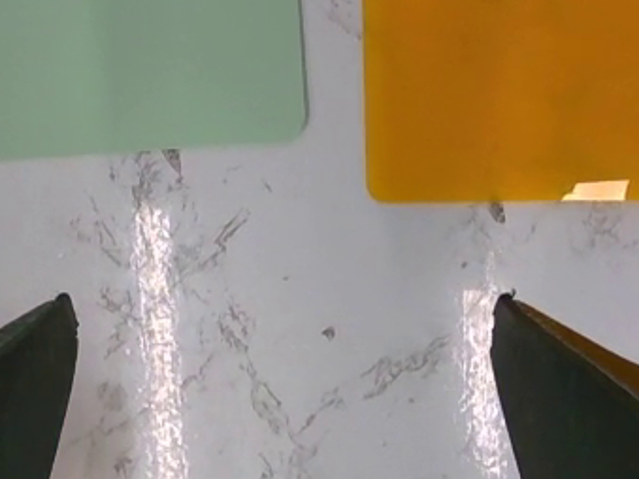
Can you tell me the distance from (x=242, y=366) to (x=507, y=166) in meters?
0.131

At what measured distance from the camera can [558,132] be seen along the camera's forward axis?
0.274 meters

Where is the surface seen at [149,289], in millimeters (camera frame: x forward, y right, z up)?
(301, -70, -20)

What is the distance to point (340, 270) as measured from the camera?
0.291 m

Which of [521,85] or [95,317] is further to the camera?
[95,317]

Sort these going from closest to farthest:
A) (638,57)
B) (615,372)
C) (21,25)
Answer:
(615,372) → (638,57) → (21,25)

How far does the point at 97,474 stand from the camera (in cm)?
31.5

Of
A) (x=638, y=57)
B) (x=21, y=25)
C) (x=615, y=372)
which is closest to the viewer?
(x=615, y=372)

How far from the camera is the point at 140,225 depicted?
0.298m

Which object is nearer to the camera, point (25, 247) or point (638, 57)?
point (638, 57)

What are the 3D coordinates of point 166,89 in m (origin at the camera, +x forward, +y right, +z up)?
(0.288, -0.061, 0.059)

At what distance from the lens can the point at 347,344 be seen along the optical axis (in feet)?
0.966

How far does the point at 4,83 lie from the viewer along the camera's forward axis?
0.970ft

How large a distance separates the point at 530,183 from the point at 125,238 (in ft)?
0.528

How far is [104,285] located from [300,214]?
0.288 ft

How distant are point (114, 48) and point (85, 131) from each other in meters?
0.035

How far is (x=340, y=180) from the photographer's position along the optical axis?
0.937 feet

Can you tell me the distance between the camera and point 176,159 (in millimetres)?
292

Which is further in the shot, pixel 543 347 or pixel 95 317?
pixel 95 317

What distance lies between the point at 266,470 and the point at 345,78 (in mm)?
162

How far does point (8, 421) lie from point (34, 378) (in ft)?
0.041

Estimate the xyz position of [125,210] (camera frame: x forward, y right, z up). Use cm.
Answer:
(29.8, -7.9, 1.2)

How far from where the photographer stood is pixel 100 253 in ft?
0.988
